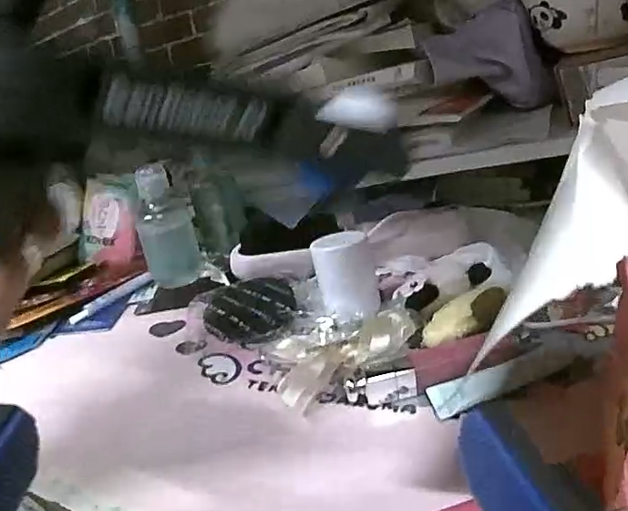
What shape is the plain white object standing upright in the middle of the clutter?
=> It is shaped like a cylinder.
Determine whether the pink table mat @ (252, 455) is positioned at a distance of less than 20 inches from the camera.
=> Yep.
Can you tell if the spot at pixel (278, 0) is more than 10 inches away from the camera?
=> Yep.
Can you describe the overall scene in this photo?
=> A cluttered desk with a pale pink surface holds a clear bottle, a white cylindrical object, ribbon and many other small items. Behind it, a shelf is stacked with books and papers near a brick-patterned wall. Blue gripper fingers show at the lower edges, and a blurry dark object crosses the upper left.
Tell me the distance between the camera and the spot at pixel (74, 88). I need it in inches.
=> Close to 3.8 inches.
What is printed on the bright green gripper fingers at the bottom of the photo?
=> The gripper fingers are blue, not green, and no print is visible.
